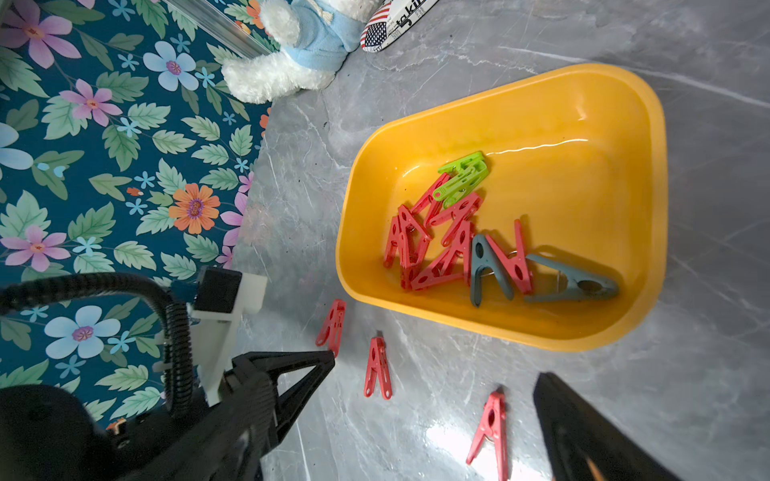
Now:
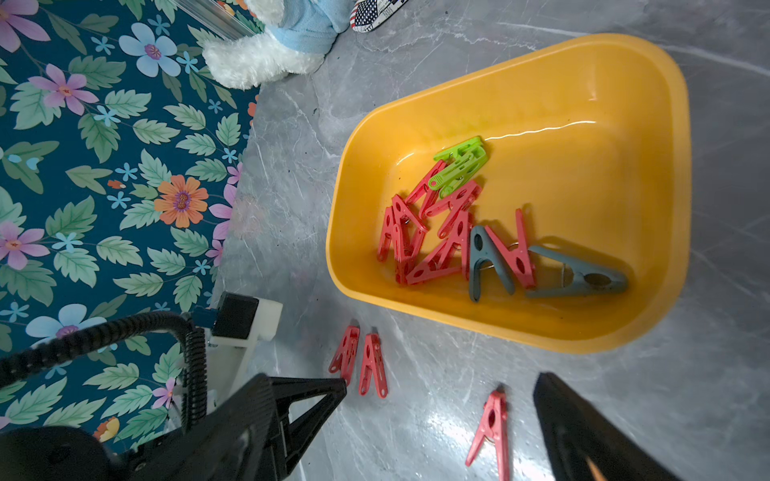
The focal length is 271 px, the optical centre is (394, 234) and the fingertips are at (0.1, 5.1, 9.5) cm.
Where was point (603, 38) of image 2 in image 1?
[590, 67]
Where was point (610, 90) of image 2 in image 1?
[599, 113]
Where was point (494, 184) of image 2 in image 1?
[495, 196]
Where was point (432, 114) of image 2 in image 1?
[436, 131]
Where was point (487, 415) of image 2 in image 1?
[487, 415]
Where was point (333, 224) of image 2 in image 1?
[343, 231]
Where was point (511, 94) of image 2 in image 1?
[509, 114]
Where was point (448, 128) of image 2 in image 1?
[452, 143]
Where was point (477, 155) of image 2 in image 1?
[479, 169]
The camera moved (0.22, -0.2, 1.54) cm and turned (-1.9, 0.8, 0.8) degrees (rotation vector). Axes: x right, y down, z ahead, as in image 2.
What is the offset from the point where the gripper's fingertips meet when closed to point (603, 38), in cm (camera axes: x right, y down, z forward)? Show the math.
In image 1: (590, 67)
Lens distortion: small
Corrected for the turn = (590, 67) rotated by (1.9, -0.8, -0.8) degrees = (586, 53)
Shift in x = 586 - 603 = -17 px
Pixels from centre = 586 - 394 = 192 px
Depth = (focal length * move right - pixels from centre * move ahead) / shift = (271 * 0.22 - 192 * 1.54) / (-17) = (59.62 - 295.68) / (-17) = -236.06 / (-17) = 13.9 cm
Right of the camera: about 10.8 cm
Down from the camera: about -9.5 cm
Offset = (right, down, depth) - fingertips = (10.8, -9.5, 13.9) - (0.1, 5.1, 9.5) = (10.7, -14.6, 4.4) cm
Between the fingers? no
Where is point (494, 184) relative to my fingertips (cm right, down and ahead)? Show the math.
In image 1: (495, 196)
Lens distortion: small
Corrected for the turn = (495, 196) rotated by (1.9, -0.8, -0.8) degrees = (491, 186)
Shift in x = 491 - 494 = -3 px, too small to triangulate
Depth by eye: about 23.3 cm
Right of the camera: about 8.6 cm
Down from the camera: about -4.0 cm
Offset = (right, down, depth) - fingertips = (8.6, -4.0, 23.3) - (0.1, 5.1, 9.5) = (8.5, -9.1, 13.8) cm
Between the fingers? no
